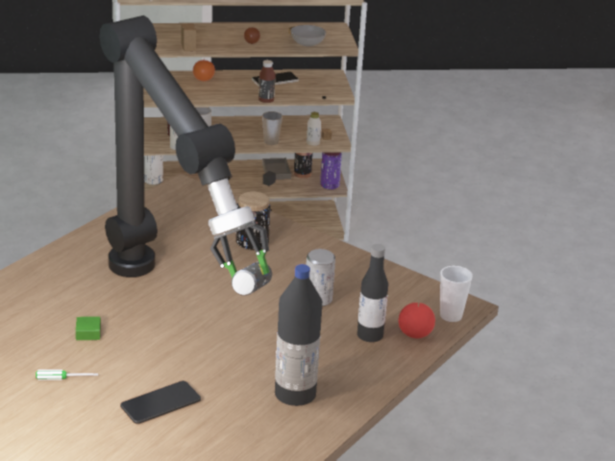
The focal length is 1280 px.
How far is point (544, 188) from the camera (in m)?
5.133
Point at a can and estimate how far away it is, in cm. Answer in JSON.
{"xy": [322, 273], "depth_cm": 292.9}
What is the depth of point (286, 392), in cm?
265.0
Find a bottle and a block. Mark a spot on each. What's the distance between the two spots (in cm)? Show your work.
Bottle: pixel (298, 340), depth ≈ 257.7 cm
Block: pixel (87, 328), depth ≈ 281.3 cm
Difference across the image ≈ 46.2 cm
Depth difference = 281.3 - 257.7 = 23.6 cm
Total distance = √(difference across the image² + depth difference²) = √(46.2² + 23.6²) = 51.9 cm
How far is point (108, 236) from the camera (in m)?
3.040
